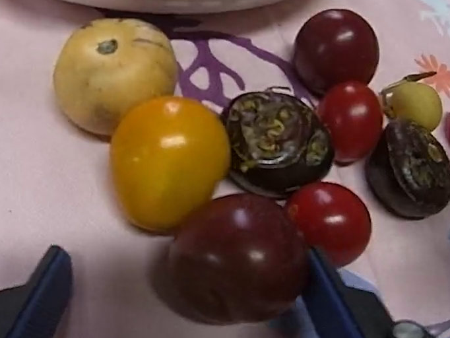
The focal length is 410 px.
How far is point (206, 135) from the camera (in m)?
0.122
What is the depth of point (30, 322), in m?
0.082
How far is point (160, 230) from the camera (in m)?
0.131
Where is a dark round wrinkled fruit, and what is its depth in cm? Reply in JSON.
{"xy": [281, 144], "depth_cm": 13.7}
